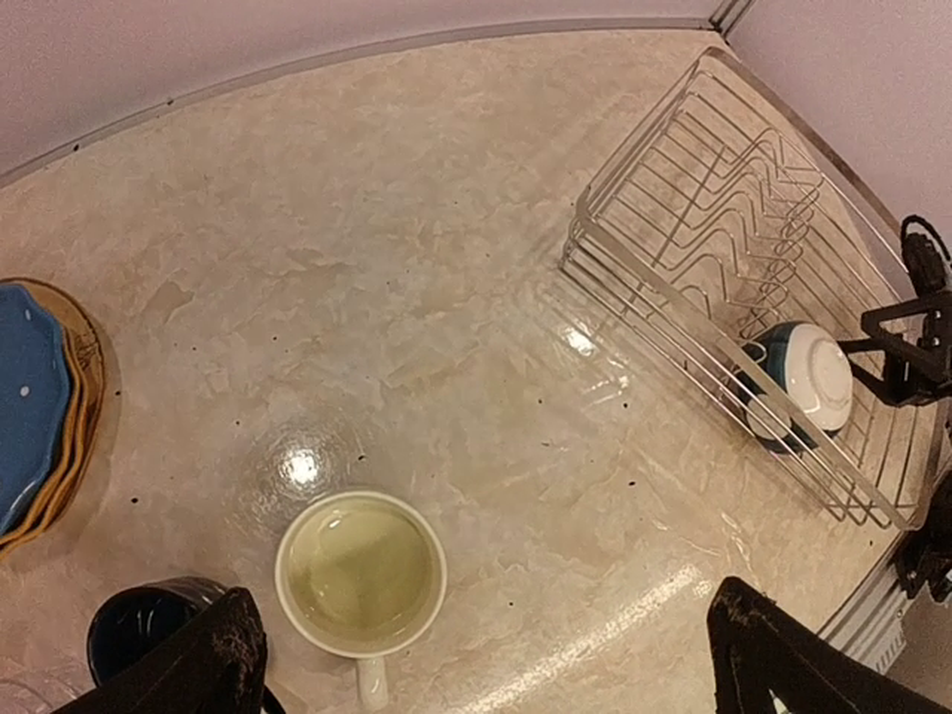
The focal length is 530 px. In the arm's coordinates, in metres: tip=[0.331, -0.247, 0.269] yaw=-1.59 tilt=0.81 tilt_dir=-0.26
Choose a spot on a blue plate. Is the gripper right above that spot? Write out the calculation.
Blue plate: at (34, 378)
Spot straight below the gripper: (392, 557)
Offset right in the image ≈ -0.244 m
Offset up in the image ≈ 0.093 m
Image right, in the arm's axes = (cos(yaw), sin(yaw)) = (cos(-1.59), sin(-1.59)) = (-0.019, -1.000)
Image up, in the arm's axes = (-sin(yaw), cos(yaw)) = (1.000, -0.019)
Move = offset right × image right + offset up × image up = -0.244 × (-0.019, -1.000) + 0.093 × (1.000, -0.019) = (0.098, 0.242) m
Goal = tip + move = (0.331, -0.247) + (0.098, 0.242) = (0.429, -0.005) m
Distance to move = √(0.098² + 0.242²) = 0.261 m
Lined up (within 0.02 m)? 0.261 ≥ 0.02, so no
